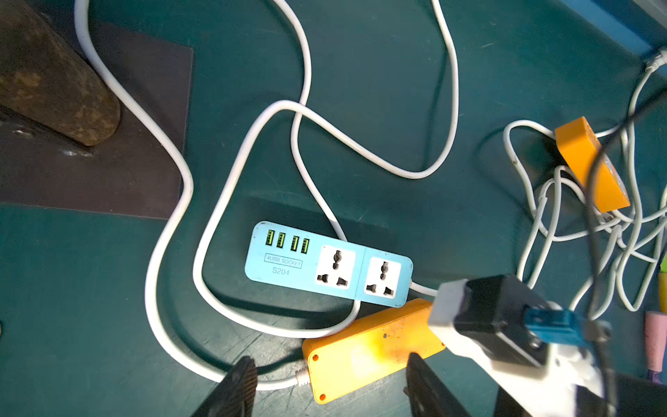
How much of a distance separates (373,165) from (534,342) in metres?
0.191

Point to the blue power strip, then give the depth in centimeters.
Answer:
(327, 264), 20.2 centimeters

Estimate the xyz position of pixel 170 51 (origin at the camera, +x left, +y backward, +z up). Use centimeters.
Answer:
(13.6, -20.1, 13.9)

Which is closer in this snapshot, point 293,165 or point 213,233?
point 213,233

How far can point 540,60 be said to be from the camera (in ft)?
1.130

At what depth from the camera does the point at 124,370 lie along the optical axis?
19.3 cm

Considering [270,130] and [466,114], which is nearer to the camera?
[270,130]

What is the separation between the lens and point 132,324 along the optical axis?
7.65 inches

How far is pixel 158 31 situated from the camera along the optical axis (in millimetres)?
198

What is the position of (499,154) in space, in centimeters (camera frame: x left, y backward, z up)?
(-23.4, -32.1, 9.0)

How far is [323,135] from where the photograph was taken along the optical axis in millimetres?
244

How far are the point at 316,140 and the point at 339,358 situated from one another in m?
0.198

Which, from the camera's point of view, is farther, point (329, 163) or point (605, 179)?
point (605, 179)

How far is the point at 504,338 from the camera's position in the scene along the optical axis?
0.130 meters

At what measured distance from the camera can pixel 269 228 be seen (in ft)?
0.614

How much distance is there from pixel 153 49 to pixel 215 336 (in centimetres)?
23.9

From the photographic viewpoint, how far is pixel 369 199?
0.261 meters

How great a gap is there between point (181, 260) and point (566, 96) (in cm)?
56.6
